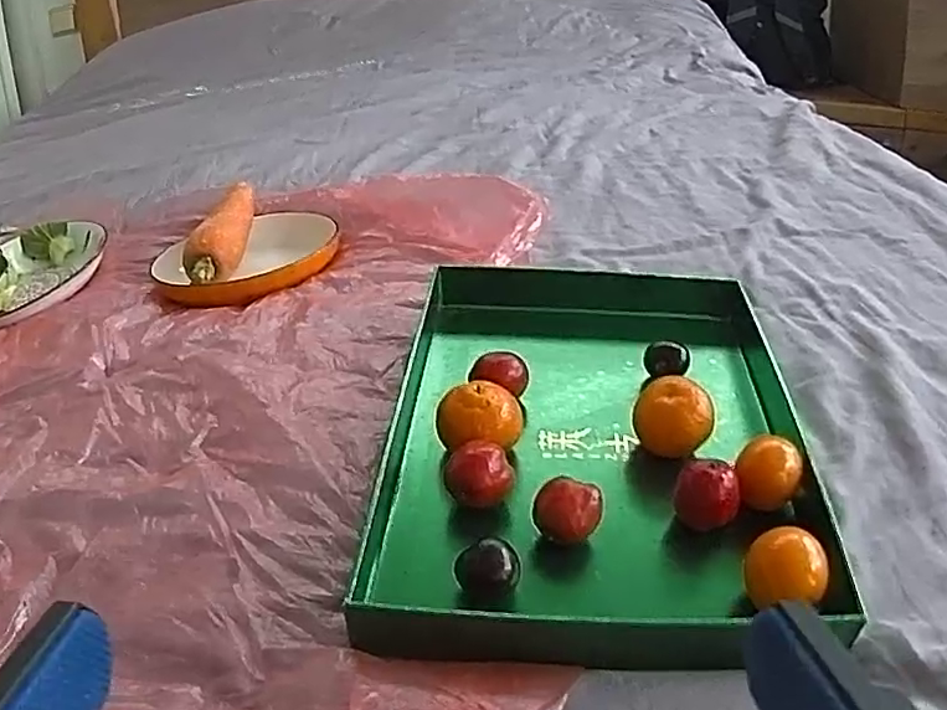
### To increase the gap between the carrot and the big orange near (674, 411) by moving only the carrot, do I sweep it right or left in the image?
A: left
B: right
A

### In a horizontally flipped copy of this photo, is the carrot to the left or right of the big orange near (674, 411)?
A: right
B: left
A

### Subtracting the camera distance of the big orange near (674, 411) from that of the carrot, is the result positive or negative?
A: positive
B: negative
A

### Moving the carrot and the big orange near (674, 411) only sideways so that one eclipses the other as seen from the camera, which gets eclipsed, the big orange near (674, 411) or the carrot?
A: the carrot
B: the big orange
A

